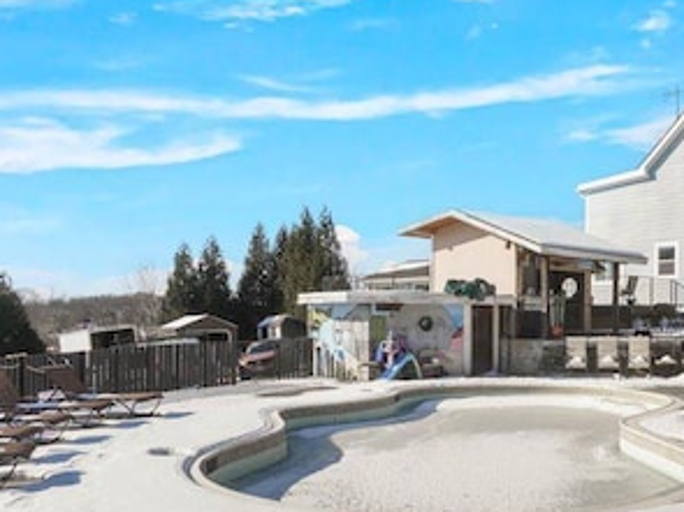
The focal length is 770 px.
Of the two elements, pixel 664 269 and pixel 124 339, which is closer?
pixel 664 269

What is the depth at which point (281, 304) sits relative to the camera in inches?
1839

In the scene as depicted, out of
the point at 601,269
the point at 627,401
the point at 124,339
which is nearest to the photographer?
the point at 627,401

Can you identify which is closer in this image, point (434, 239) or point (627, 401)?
point (627, 401)

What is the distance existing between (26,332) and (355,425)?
20549mm

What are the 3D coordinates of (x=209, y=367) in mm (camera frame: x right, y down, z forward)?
(-3295, 2911, 20451)

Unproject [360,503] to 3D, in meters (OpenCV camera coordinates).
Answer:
(0.22, 2.83, 8.62)

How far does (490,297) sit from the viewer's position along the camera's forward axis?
72.0 ft

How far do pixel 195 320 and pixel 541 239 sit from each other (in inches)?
800

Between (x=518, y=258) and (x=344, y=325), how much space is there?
5.89 metres

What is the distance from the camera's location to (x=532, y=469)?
10052mm

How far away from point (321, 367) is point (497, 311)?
5397 millimetres

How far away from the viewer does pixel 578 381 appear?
18462 mm

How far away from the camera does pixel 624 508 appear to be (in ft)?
20.4

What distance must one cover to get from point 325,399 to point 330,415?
31.9 inches

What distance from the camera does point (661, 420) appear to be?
1155 centimetres

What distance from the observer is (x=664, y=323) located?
2330 cm

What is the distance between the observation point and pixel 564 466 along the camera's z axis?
10.1m

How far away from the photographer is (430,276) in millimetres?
27775

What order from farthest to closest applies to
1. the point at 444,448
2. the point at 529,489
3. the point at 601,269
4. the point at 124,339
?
the point at 124,339 → the point at 601,269 → the point at 444,448 → the point at 529,489

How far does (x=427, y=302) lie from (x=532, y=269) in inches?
172

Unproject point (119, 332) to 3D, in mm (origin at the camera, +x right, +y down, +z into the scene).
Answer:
(-8862, 3244, 33311)

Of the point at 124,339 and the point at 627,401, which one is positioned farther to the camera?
the point at 124,339
